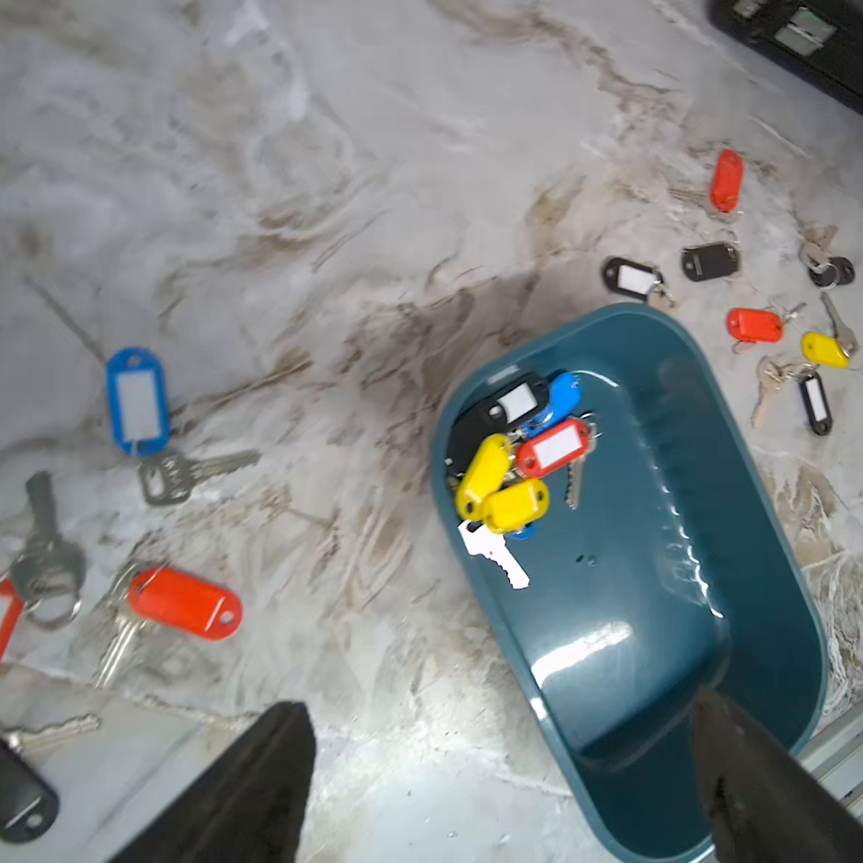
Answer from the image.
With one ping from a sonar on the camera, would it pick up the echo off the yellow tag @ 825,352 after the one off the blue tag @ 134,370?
Yes.
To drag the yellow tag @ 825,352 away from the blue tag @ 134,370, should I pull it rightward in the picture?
Yes.
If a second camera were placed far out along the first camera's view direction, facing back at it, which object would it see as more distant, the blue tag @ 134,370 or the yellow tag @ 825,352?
The blue tag.
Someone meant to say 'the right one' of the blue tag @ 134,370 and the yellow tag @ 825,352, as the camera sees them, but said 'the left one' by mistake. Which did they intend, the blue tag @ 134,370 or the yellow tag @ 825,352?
The yellow tag.
